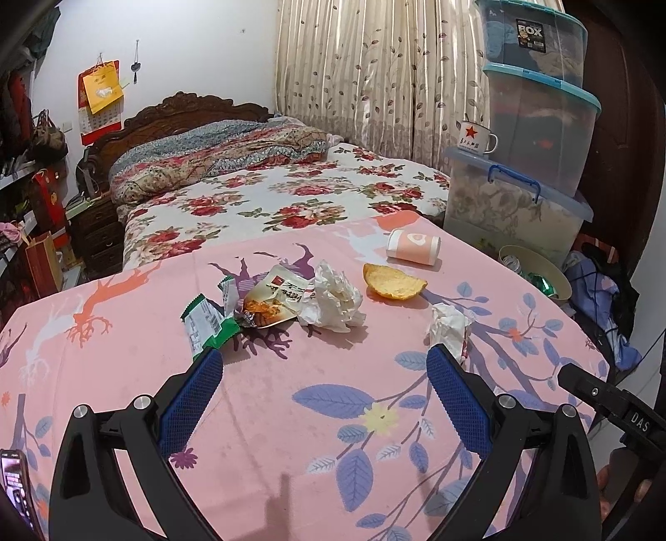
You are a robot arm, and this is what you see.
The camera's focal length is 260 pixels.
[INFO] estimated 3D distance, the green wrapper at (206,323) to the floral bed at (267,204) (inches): 26
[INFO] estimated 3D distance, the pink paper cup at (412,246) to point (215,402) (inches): 14
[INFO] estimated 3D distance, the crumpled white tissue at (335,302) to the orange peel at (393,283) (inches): 5
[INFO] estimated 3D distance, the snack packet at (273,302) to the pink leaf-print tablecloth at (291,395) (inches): 5
